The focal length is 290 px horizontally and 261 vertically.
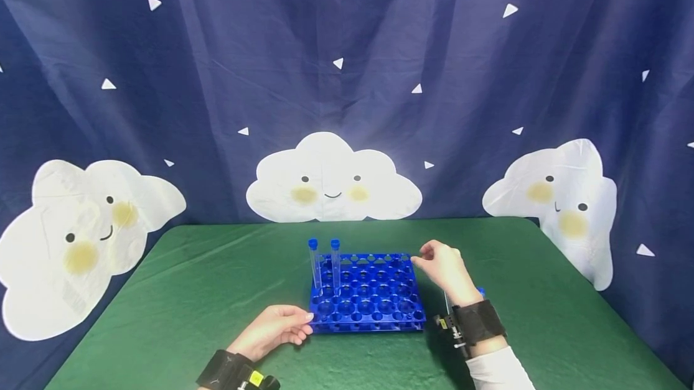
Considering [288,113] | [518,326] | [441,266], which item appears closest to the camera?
[441,266]

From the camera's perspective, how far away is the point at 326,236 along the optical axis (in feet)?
2.504

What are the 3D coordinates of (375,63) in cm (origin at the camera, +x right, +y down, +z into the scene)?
(5.6, -29.3, 58.5)

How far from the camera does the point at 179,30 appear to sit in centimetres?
53.1

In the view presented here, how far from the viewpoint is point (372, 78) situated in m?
0.599

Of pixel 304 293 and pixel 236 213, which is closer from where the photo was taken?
pixel 304 293

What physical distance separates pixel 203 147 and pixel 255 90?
19.7 centimetres

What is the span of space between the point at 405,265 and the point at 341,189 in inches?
10.61

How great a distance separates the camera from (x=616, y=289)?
1.782 feet

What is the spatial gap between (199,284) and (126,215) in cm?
25.7

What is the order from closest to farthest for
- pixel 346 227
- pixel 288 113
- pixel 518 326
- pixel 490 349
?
pixel 490 349 < pixel 518 326 < pixel 288 113 < pixel 346 227

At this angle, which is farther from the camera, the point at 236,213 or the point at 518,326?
the point at 236,213

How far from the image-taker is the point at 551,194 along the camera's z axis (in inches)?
29.24

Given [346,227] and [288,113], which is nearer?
[288,113]

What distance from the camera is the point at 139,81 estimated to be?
1.939 feet

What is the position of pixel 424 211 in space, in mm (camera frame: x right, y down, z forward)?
(214, 52, 805)

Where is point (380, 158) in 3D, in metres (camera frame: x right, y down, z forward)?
(0.083, -0.100, 0.713)

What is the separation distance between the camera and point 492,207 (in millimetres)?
794

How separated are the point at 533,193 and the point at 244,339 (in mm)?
769

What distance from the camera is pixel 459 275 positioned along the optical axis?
459mm

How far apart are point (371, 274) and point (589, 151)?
0.550 metres

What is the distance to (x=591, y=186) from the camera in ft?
2.013

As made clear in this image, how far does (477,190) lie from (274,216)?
549 millimetres
